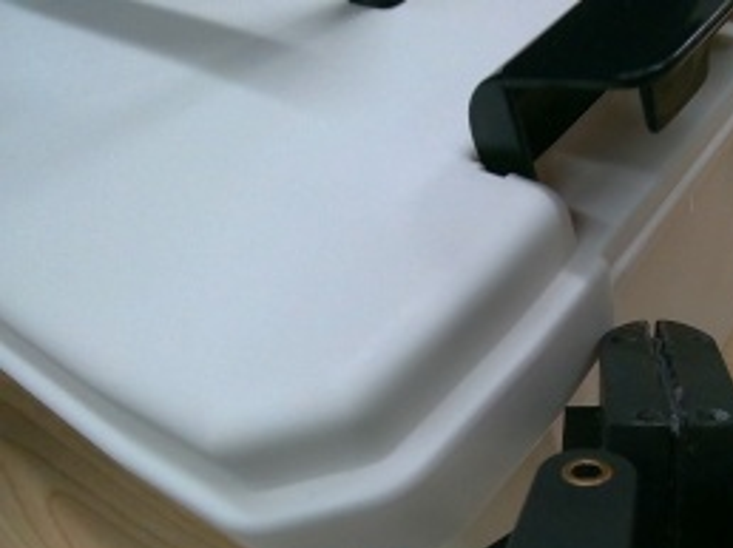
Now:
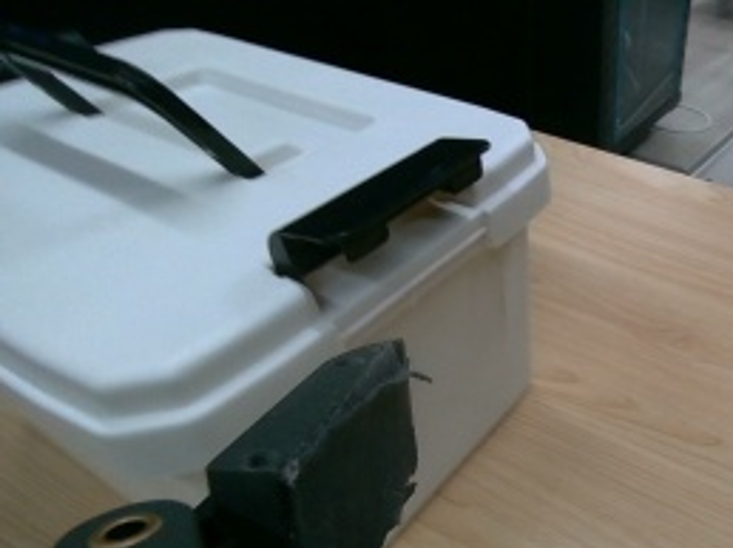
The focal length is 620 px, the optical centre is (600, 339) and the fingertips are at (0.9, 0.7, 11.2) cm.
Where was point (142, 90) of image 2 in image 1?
out of view
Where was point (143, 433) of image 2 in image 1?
[315, 519]
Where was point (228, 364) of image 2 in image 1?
[448, 366]
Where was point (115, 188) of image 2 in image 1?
[174, 46]
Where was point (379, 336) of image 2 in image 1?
[645, 269]
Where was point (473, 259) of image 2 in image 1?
out of view
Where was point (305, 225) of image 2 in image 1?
[558, 59]
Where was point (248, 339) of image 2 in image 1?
[475, 309]
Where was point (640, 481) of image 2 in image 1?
out of view
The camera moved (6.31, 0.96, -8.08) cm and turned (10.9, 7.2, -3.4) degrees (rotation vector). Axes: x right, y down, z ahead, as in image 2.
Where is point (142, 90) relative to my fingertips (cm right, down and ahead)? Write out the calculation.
Match in image 1: out of view, so can't triangulate
Depth by eye: about 18.0 cm
Right of the camera: about -13.5 cm
Down from the camera: about -7.3 cm
Offset = (right, down, depth) - fingertips = (-13.5, -7.3, 18.0) - (0.9, 0.7, 11.2) = (-14.4, -8.0, 6.8) cm
Between the fingers? no
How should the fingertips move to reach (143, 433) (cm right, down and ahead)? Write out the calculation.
Match in image 1: (315, 519)
Lens distortion: small
Without the rotation = (315, 519) rotated by (-10.9, -7.2, 3.4) degrees = (170, 653)
Disparity in y = 653 - 433 = 220 px
Pixels from centre = 653 - 339 = 314 px
Depth = (focal length * move down - pixels from centre * move ahead) / disparity = (620 * 0.96 - 314 * (-8.08)) / 220 = (595.2 - (-2537.12)) / 220 = 3132.32 / 220 = 14.2 cm
Right of the camera: about -10.6 cm
Down from the camera: about 2.2 cm
Offset = (right, down, depth) - fingertips = (-10.6, 2.2, 14.2) - (0.9, 0.7, 11.2) = (-11.5, 1.5, 3.0) cm
Between the fingers? no
